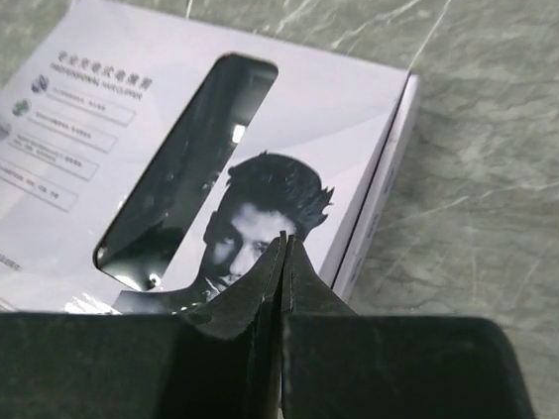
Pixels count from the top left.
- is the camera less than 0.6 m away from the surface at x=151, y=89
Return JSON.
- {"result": true}
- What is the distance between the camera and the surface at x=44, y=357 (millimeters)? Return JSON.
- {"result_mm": 33}
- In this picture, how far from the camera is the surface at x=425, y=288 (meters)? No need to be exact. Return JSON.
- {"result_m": 0.26}
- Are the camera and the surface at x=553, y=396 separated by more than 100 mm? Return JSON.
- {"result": true}
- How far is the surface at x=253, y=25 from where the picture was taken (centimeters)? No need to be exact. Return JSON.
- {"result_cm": 32}
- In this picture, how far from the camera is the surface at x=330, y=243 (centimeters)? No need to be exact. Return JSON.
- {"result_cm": 19}
